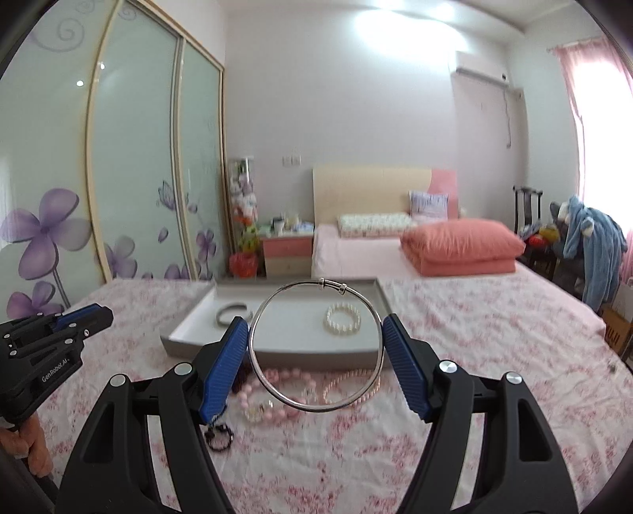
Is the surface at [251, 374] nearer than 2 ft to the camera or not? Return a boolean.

true

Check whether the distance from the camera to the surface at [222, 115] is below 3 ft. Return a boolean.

false

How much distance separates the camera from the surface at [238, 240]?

7.6 ft.

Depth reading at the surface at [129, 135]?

Looks like 3.0 ft.

